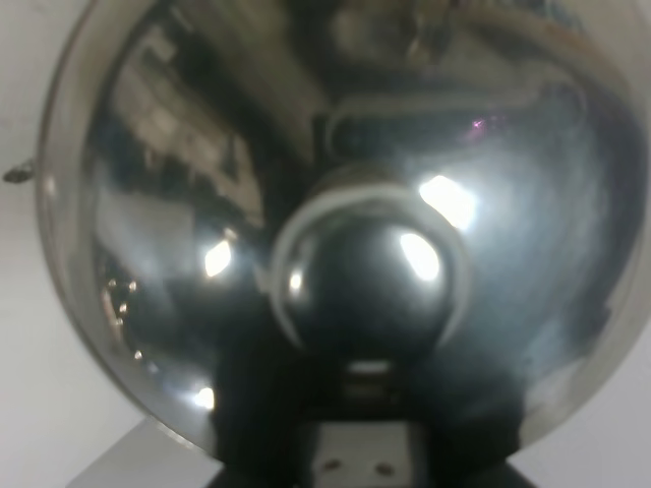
Depth reading at pixel (x=48, y=403) in millimetres? Leave out the unit. Answer: 319
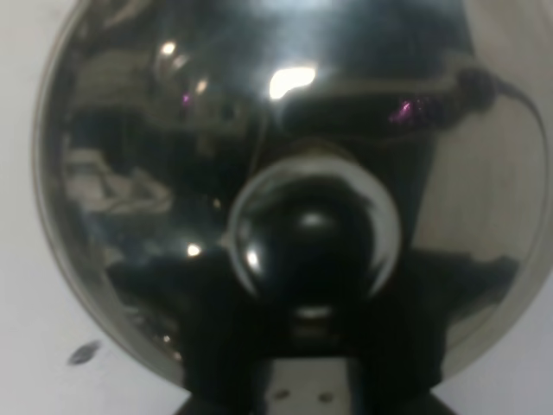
Depth reading at pixel (x=22, y=73) in millimetres? Leave out the unit. Answer: 204
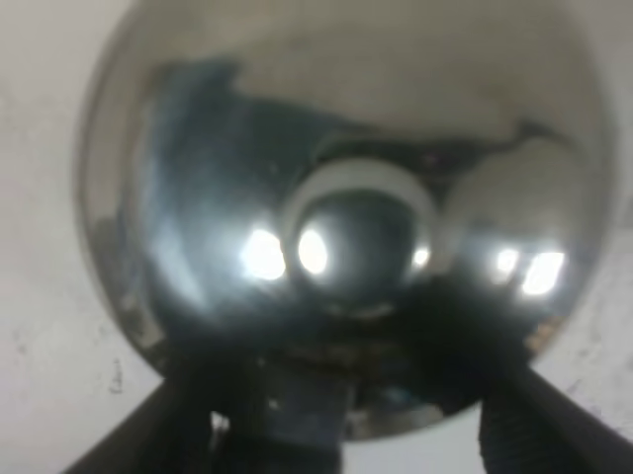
Depth reading at pixel (x=51, y=231) in millimetres? Leave out the unit. Answer: 172
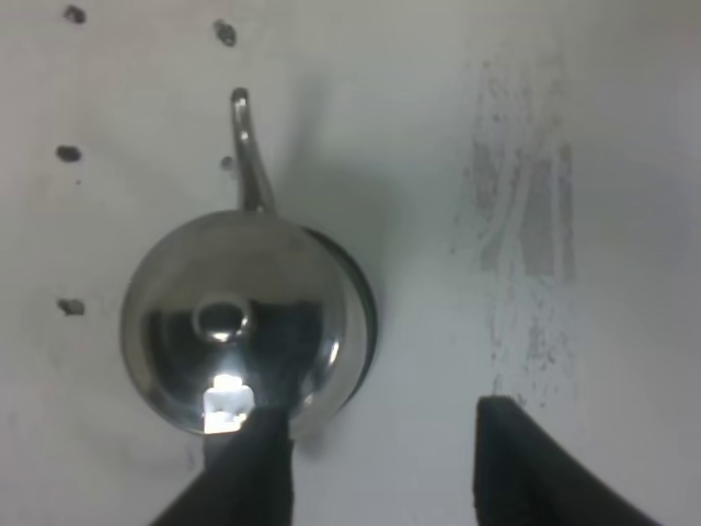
Depth reading at pixel (x=445, y=162) in millimetres? Leave out the unit. Answer: 310
